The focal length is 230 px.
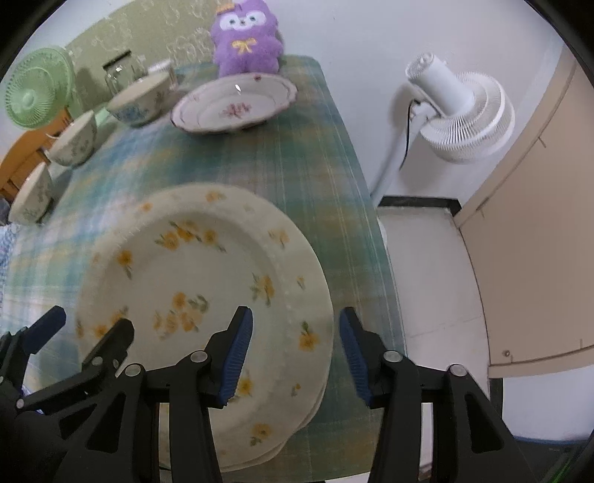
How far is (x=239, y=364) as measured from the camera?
0.08m

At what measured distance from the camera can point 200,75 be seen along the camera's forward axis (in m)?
0.37

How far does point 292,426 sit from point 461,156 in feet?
1.83

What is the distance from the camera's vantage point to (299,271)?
138 mm

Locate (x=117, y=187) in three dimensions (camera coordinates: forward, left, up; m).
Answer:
(0.228, 0.238, 0.089)

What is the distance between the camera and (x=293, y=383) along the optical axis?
113 millimetres

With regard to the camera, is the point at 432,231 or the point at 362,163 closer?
the point at 362,163

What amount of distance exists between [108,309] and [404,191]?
111.7 centimetres

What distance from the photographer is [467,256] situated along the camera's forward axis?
0.97 m

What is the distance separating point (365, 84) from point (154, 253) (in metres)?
0.65

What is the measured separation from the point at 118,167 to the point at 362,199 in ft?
1.11

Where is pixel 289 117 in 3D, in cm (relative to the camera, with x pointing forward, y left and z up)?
(27.1, 0.8, 18.6)

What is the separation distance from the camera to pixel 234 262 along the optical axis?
0.16m

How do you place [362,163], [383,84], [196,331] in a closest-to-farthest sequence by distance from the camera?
[196,331]
[383,84]
[362,163]

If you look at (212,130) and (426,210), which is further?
(426,210)

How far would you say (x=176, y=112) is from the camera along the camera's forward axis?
9.50 inches

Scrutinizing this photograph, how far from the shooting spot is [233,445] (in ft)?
0.31

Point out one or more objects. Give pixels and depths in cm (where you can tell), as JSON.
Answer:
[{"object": "pink-flowered plate", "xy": [234, 106], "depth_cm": 28.0}, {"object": "beige panel", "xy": [527, 238]}, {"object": "white floor fan", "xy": [460, 112], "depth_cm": 33.7}]
